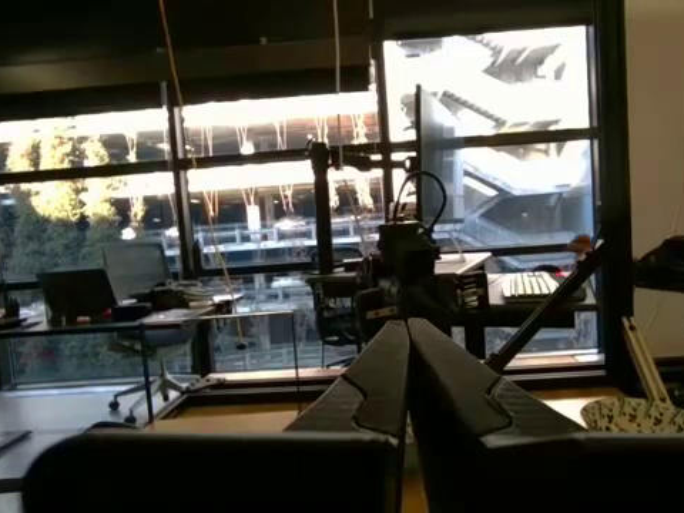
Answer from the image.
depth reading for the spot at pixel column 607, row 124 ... 0.74 m
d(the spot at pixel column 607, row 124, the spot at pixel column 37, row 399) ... 3.89 m
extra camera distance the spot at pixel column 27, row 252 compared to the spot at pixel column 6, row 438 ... 0.63 m
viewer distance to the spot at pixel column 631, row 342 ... 0.69 m
